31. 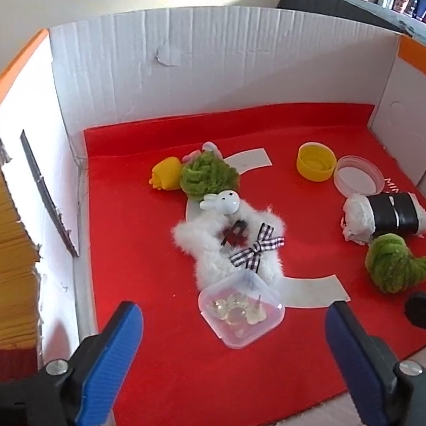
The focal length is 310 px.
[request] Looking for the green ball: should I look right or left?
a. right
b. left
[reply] a
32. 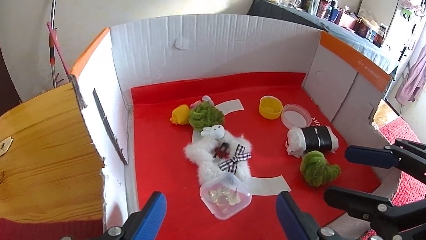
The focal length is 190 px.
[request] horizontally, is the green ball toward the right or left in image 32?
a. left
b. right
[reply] b
